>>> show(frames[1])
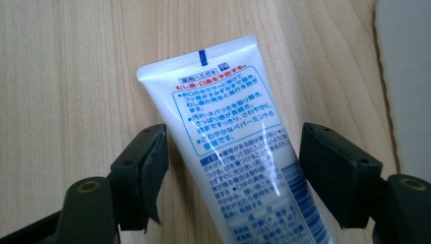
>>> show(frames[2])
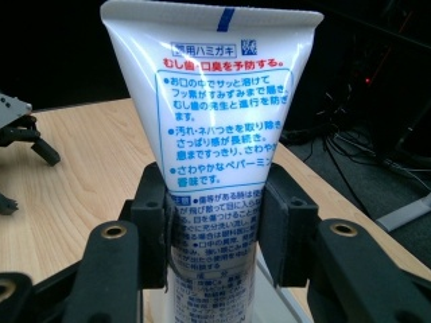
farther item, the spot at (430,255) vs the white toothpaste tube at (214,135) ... The spot at (430,255)
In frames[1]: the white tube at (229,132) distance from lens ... 3.6 inches
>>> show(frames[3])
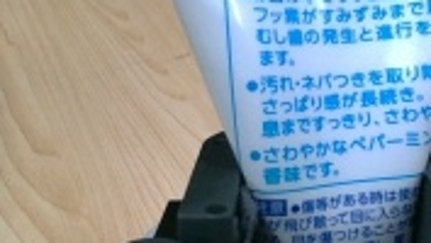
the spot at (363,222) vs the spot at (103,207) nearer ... The spot at (363,222)
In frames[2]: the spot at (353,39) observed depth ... 58.1 inches
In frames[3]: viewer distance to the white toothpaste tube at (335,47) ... 3.1 inches
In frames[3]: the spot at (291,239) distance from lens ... 3.3 inches
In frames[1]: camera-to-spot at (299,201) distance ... 3.3 inches
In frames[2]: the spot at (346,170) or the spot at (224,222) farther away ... The spot at (346,170)
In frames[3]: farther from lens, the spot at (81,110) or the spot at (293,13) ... The spot at (81,110)
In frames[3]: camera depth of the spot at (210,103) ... 15.7 inches
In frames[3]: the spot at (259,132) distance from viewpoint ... 3.2 inches
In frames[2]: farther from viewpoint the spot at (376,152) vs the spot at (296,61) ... The spot at (376,152)
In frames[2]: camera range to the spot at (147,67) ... 3.0 inches
